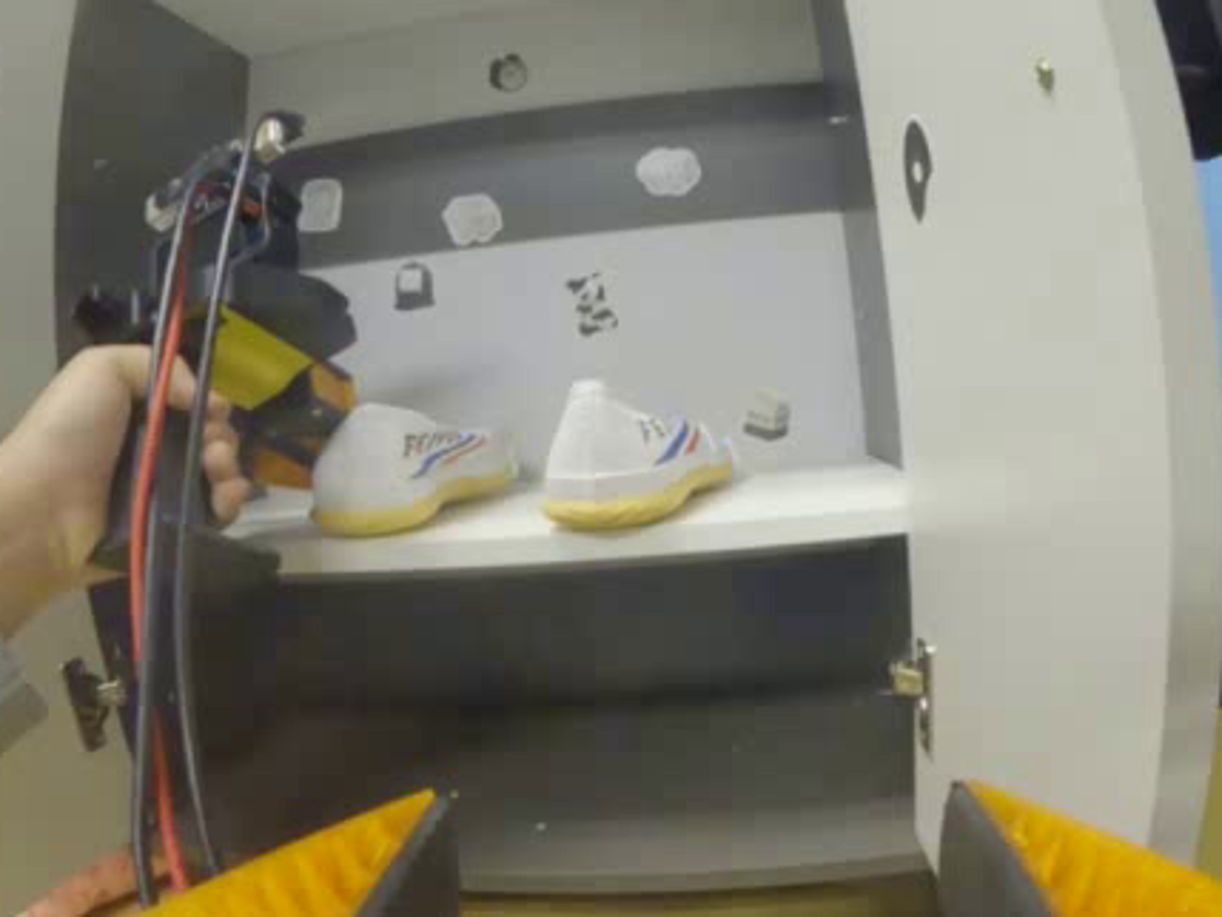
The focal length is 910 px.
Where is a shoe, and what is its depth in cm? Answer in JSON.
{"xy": [630, 462], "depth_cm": 44.2}
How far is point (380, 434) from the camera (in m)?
0.48
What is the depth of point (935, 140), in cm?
31.1
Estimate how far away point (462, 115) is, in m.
0.72
